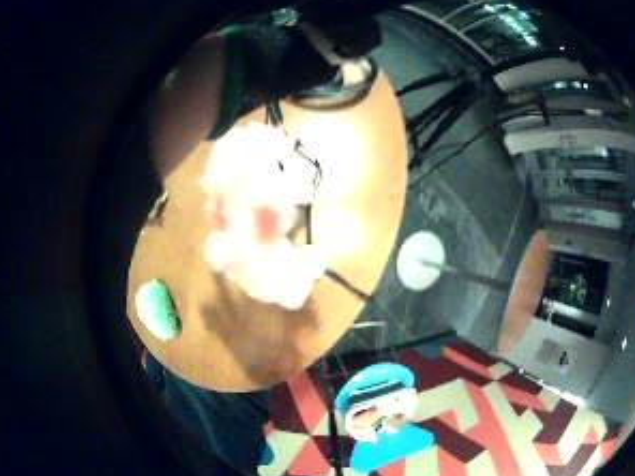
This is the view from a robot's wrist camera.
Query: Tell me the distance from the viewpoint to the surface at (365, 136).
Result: Judging by eye, the surface at (365, 136) is 8.1 in from the camera.
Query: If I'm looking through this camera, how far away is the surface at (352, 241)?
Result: In this image, the depth of the surface at (352, 241) is roughly 8.5 in.
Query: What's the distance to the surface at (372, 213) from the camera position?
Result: The camera sees the surface at (372, 213) at a depth of 8.5 in.
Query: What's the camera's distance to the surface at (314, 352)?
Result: Judging by eye, the surface at (314, 352) is 8.9 in from the camera.
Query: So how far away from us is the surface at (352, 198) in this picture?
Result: The z-distance from the camera to the surface at (352, 198) is 8.4 in.
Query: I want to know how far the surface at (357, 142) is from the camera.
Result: The depth of the surface at (357, 142) is 8.1 in.
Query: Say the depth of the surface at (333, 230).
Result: The depth of the surface at (333, 230) is 8.4 in.
